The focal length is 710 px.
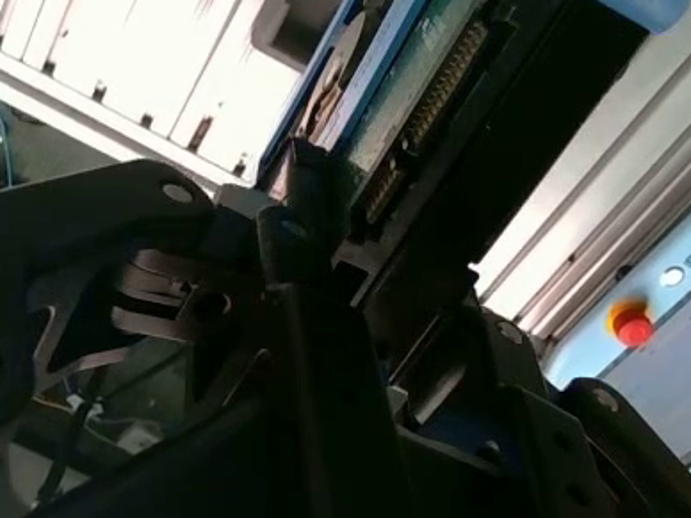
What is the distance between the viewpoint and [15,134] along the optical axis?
1.41 m

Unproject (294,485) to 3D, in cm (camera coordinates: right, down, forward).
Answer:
(-0.5, 2.3, 7.2)

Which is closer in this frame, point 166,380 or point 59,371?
point 59,371

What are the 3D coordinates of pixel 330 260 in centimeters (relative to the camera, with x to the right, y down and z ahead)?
(-0.3, 0.0, 11.7)

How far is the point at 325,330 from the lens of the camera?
0.09 meters

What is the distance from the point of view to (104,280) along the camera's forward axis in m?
0.10

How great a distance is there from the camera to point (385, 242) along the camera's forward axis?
0.12 metres

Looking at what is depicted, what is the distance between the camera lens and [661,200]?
57.8 centimetres

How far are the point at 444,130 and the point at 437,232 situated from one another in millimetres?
17

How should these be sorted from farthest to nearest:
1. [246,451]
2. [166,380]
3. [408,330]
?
[166,380] > [408,330] > [246,451]

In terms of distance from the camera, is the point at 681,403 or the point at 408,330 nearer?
the point at 408,330

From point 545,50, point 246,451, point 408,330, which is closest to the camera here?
point 246,451

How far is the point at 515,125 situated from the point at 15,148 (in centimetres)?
150.7

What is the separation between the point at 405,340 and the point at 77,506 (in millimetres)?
73

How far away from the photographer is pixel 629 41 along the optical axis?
102 mm

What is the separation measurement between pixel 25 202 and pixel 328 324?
0.143 feet

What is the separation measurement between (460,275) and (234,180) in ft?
1.51

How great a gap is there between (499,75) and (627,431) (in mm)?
60

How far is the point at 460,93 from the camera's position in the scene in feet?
0.36

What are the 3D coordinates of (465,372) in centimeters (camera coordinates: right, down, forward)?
(2.0, 1.9, 12.0)

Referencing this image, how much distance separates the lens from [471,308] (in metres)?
0.13

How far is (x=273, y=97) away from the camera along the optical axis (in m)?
0.53
